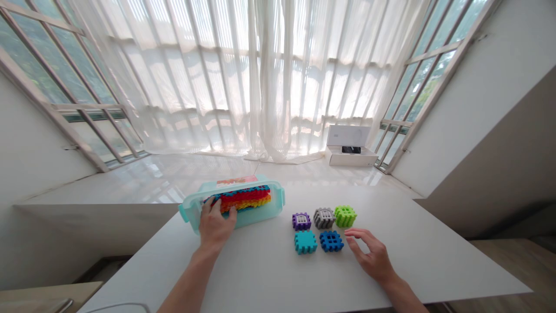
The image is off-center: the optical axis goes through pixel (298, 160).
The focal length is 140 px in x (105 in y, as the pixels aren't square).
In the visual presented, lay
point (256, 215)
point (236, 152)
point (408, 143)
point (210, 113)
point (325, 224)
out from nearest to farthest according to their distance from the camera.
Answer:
point (325, 224) < point (256, 215) < point (408, 143) < point (210, 113) < point (236, 152)

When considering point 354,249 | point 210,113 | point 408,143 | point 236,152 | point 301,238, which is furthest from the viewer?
point 236,152

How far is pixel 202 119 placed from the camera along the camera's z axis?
97.1 centimetres

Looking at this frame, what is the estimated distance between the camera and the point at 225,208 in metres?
0.437

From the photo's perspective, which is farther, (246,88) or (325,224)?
(246,88)

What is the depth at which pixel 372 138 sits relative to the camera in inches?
42.73

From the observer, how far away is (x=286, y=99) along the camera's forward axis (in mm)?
866

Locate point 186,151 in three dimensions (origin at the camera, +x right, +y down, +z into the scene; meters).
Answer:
(-0.906, -0.096, 1.104)

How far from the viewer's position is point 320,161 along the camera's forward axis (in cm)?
117.5

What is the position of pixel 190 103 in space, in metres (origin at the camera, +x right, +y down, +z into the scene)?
(-0.726, -0.504, 0.913)

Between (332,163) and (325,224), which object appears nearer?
(325,224)

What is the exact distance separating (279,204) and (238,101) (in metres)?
0.898

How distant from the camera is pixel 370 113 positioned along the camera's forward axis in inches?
40.93

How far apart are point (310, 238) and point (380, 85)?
1.200 meters

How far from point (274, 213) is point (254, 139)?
0.790 meters

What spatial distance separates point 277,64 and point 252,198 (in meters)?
0.966

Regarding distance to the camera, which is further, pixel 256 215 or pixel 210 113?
pixel 210 113

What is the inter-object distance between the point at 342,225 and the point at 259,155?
0.812 metres

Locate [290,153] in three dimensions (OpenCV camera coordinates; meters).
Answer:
(-0.070, -0.079, 1.167)

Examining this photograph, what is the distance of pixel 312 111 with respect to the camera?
3.218 ft

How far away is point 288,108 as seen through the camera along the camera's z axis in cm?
88.7

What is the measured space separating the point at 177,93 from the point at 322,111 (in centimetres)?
95.2

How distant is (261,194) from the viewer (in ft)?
1.568
